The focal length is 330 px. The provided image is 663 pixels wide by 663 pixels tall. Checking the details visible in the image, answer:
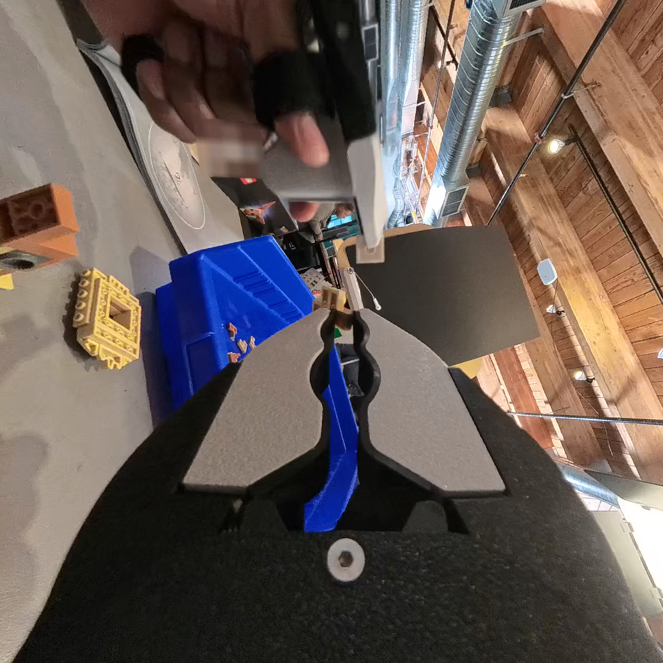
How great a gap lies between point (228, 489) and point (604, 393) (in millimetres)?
4050

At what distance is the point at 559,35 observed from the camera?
2.433 m

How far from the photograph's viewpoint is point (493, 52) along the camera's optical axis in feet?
8.755

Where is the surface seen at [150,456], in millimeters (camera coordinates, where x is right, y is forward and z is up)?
(-38, 70, -26)

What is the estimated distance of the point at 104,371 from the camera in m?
0.194

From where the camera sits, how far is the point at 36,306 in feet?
0.546

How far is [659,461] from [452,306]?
3648 mm

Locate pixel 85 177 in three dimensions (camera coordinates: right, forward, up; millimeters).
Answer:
(-165, 229, 104)

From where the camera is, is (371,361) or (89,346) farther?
(89,346)

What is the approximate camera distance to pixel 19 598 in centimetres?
12.5

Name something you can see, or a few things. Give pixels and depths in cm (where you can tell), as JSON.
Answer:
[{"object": "small tan studded brick", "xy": [330, 300]}, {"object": "pale round plate-like board", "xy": [176, 181], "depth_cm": 35.4}]

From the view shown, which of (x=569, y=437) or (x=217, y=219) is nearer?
(x=217, y=219)

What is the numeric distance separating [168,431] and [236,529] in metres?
0.027

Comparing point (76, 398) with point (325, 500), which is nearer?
point (76, 398)

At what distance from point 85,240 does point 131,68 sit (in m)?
0.103

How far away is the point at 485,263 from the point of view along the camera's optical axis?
0.723m

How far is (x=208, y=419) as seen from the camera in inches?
3.09

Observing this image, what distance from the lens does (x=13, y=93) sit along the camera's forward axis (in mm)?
191
